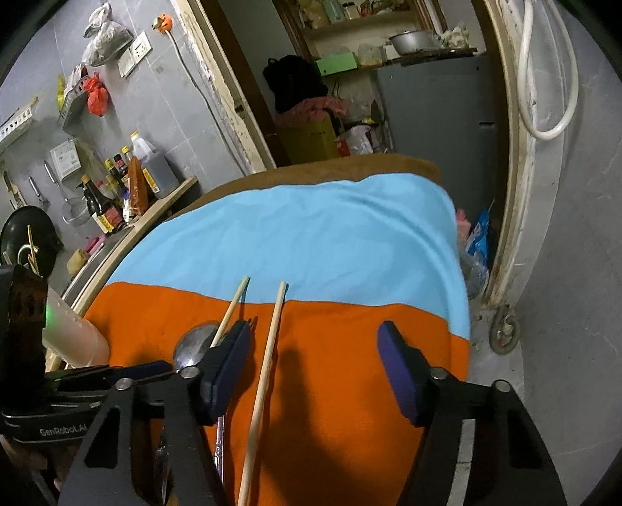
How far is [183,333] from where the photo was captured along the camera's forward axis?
0.580 ft

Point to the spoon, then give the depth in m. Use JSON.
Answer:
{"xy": [192, 347], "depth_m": 0.155}

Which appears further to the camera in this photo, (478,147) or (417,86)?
(478,147)

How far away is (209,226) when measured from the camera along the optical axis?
277mm

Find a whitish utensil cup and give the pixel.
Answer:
[76, 335]

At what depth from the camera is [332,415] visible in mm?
101

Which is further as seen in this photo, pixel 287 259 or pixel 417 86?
pixel 417 86

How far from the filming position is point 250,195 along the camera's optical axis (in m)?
0.29

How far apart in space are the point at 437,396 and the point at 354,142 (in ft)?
4.89

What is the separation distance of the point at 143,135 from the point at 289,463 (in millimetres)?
926

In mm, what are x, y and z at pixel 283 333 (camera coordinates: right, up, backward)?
(-18, -52, -149)

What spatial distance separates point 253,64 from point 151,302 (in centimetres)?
185.0

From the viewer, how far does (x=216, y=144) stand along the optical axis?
0.60m

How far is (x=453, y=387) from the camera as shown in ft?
0.21

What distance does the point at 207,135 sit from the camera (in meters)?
0.58

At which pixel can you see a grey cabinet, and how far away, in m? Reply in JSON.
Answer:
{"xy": [435, 104], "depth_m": 0.647}

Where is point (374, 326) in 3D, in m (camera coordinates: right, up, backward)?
(0.038, -0.043, -0.135)

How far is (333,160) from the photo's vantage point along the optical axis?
297mm

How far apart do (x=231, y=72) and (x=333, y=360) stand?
686 mm

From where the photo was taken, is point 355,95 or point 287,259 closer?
point 287,259
